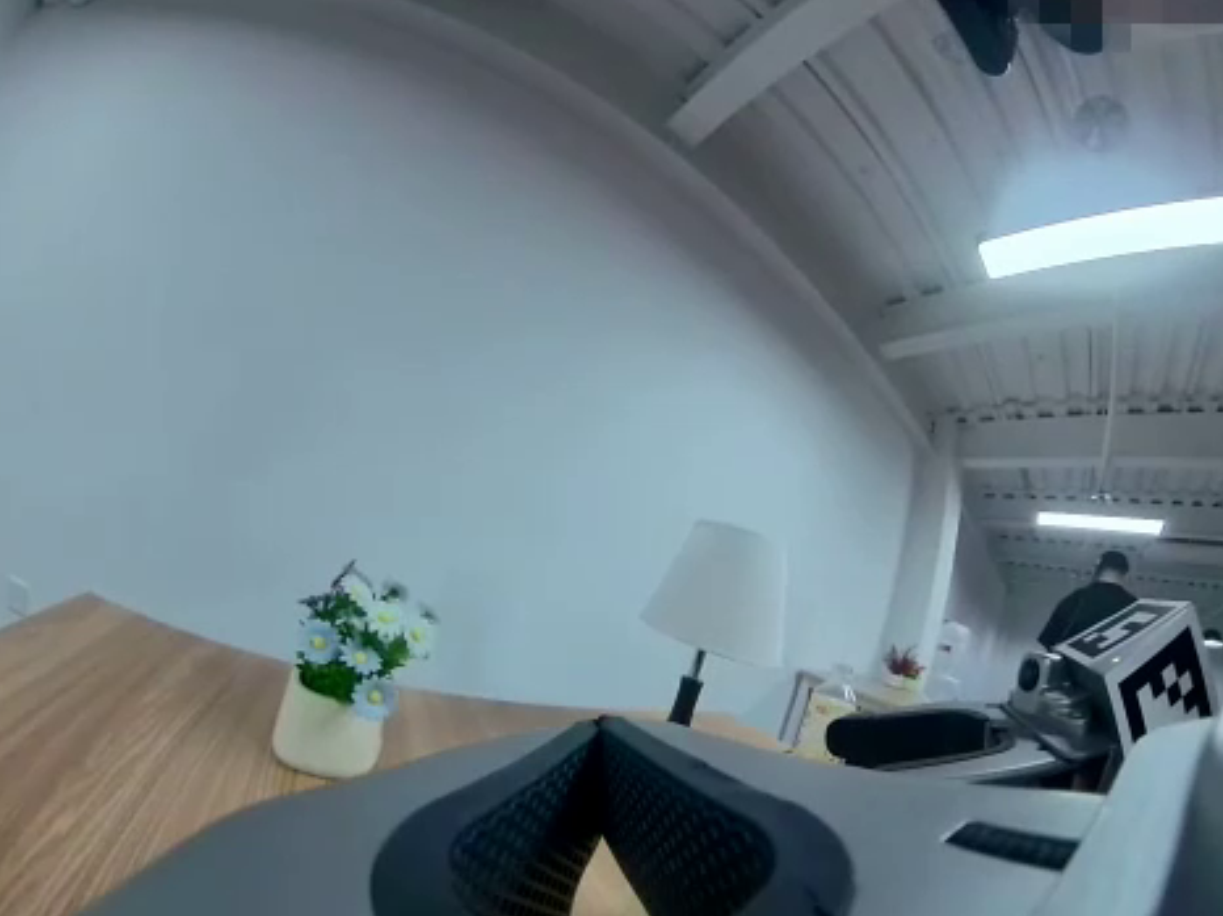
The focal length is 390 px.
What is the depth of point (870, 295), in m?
1.552
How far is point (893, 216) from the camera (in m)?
1.122
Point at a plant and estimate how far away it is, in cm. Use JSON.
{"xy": [360, 631], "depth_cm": 23.2}
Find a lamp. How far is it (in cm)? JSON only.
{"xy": [717, 599], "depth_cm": 40.5}
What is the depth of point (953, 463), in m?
2.046
